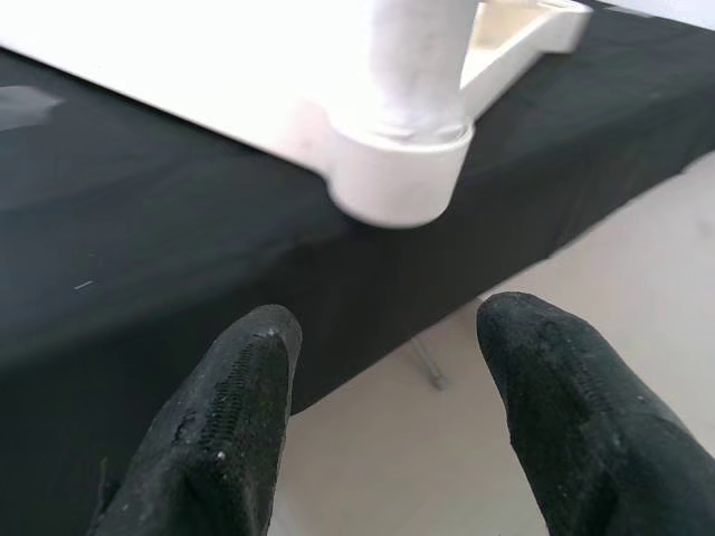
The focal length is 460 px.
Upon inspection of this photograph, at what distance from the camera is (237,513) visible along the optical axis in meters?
0.061

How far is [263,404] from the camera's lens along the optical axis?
7.3 centimetres

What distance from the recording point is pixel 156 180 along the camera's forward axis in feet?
0.714

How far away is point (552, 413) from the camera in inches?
2.72

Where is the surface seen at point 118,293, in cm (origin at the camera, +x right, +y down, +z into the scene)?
(-9.0, 0.9, 16.9)

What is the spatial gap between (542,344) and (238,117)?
0.676ft

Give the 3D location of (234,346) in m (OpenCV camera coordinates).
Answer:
(-0.021, 0.013, 0.076)

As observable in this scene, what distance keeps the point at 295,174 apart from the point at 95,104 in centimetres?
14.3

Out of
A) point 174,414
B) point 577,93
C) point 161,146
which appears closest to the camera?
point 174,414

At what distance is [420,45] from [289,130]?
0.272 ft

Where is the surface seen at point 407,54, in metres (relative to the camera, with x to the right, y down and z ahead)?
(0.017, -0.078, 0.164)

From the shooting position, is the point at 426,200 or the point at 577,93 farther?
the point at 577,93

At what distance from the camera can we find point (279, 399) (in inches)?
3.20

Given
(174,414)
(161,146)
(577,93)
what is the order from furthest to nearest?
(577,93) > (161,146) > (174,414)

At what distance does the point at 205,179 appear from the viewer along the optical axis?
220 mm

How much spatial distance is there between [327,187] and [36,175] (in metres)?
0.138

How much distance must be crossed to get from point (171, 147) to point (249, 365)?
20.1 cm

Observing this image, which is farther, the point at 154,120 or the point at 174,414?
the point at 154,120

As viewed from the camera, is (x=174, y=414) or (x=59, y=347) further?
(x=59, y=347)

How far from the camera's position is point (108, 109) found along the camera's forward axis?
264 millimetres

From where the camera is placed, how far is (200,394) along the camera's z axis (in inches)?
2.62

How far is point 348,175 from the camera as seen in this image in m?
0.196

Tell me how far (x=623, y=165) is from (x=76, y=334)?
1.183 ft
